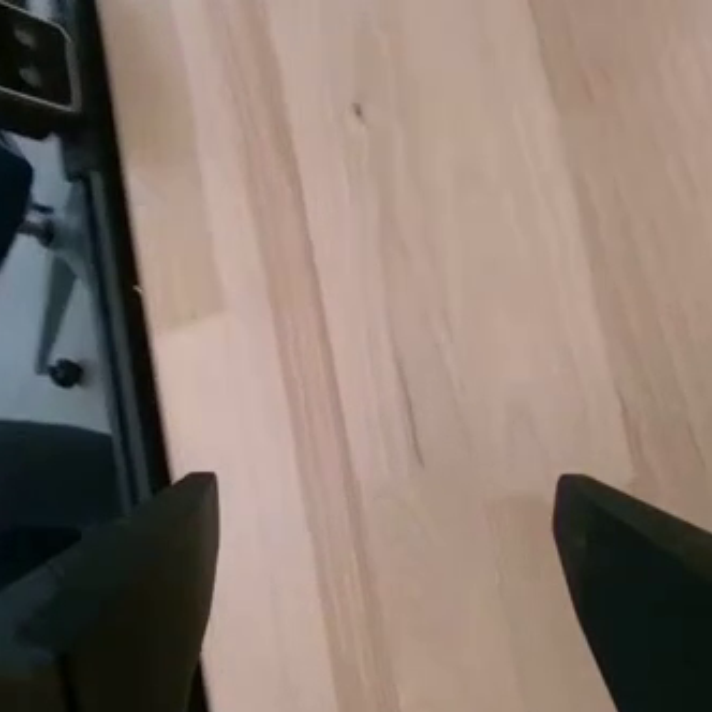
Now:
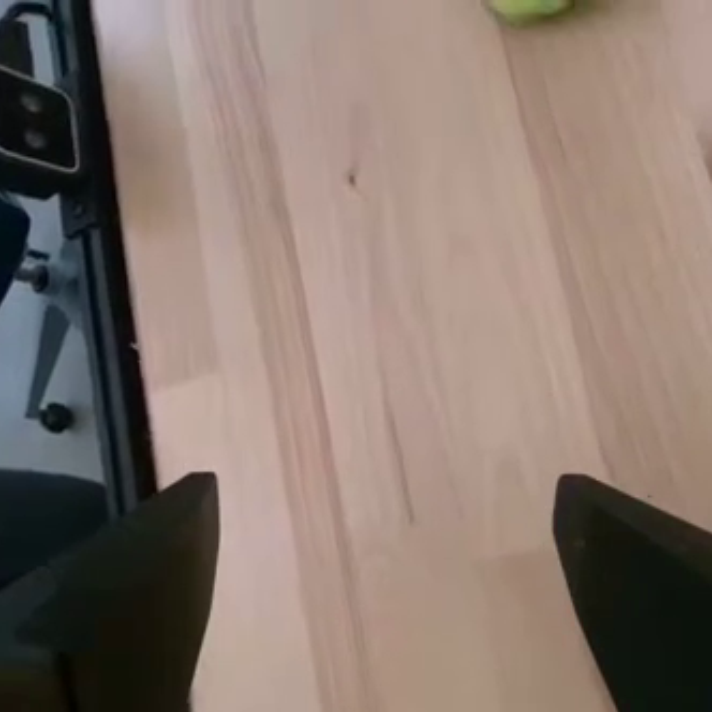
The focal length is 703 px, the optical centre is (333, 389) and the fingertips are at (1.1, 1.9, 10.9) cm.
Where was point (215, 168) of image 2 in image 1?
[217, 101]
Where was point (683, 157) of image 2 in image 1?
[710, 81]
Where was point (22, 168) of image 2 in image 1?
[18, 105]
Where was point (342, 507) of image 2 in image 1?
[349, 448]
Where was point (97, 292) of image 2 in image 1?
[100, 239]
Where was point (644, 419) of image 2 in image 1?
[663, 362]
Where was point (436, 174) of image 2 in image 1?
[447, 103]
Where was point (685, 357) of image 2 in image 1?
[707, 296]
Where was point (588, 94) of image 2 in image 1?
[610, 17]
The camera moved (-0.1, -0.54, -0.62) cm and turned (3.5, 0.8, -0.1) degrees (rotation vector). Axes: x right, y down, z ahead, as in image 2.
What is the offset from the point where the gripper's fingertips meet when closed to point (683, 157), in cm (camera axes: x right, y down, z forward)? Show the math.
Match in image 1: (710, 81)
Lens distortion: small, but the parallax is too slight for a reliable depth
Estimated depth ≈ 19.8 cm
Right of the camera ≈ 10.0 cm
Down from the camera ≈ -6.6 cm
Offset = (right, down, depth) - fingertips = (10.0, -6.6, 19.8) - (1.1, 1.9, 10.9) = (8.9, -8.5, 8.9) cm
Is that point where the fingertips would close? no
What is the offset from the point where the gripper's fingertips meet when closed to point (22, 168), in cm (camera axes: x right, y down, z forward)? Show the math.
Match in image 1: (18, 105)
Lens distortion: small, but the parallax is too slight for a reliable depth
Estimated depth ≈ 30.1 cm
Right of the camera = (x - centre x) × depth / focal length = (22 - 333) × 30.1 / 703 = -13.3 cm
Down from the camera = (y - centre y) × depth / focal length = (168 - 389) × 30.1 / 703 = -9.5 cm
Offset = (right, down, depth) - fingertips = (-13.3, -9.5, 30.1) - (1.1, 1.9, 10.9) = (-14.4, -11.4, 19.2) cm
Is that point where the fingertips would close? no
